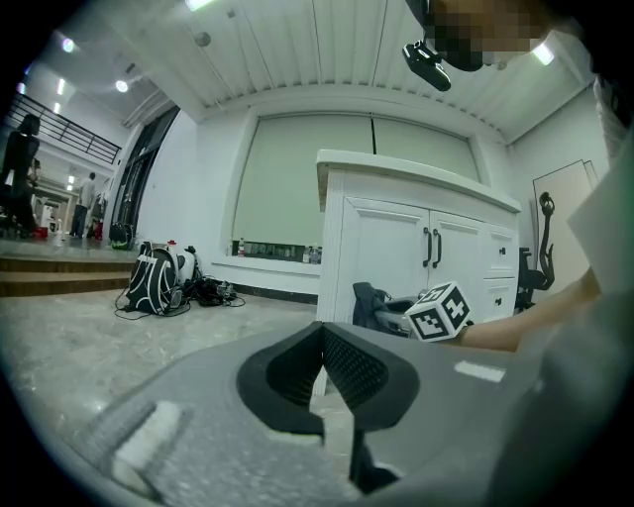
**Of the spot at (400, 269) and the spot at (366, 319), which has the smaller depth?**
The spot at (366, 319).

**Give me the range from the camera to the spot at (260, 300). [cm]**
Roughly 133.9 cm.

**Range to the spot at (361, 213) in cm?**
40.7 cm from the camera.

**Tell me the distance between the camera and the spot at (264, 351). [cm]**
Maybe 6.8 cm.

